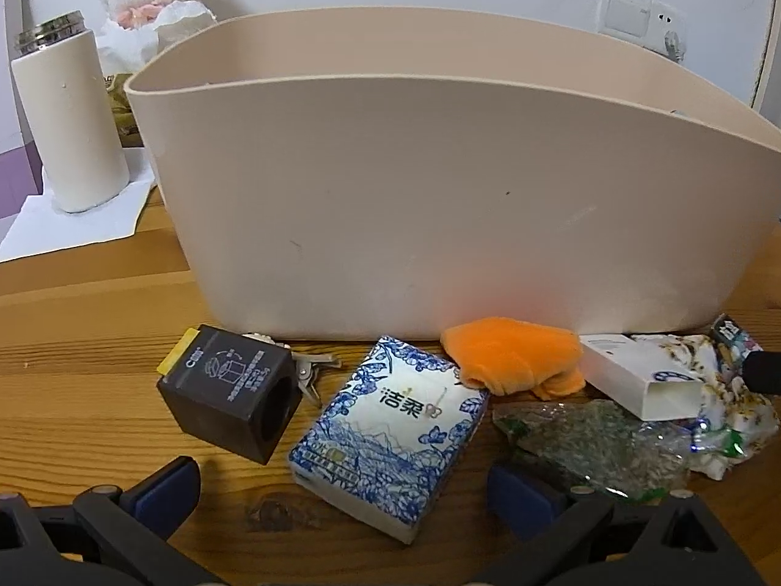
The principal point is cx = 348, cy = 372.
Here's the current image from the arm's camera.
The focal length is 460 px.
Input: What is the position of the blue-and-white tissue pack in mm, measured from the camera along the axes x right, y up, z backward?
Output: (13, -28, -143)
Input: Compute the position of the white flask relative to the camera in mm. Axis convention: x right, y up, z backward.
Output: (-192, 185, -217)
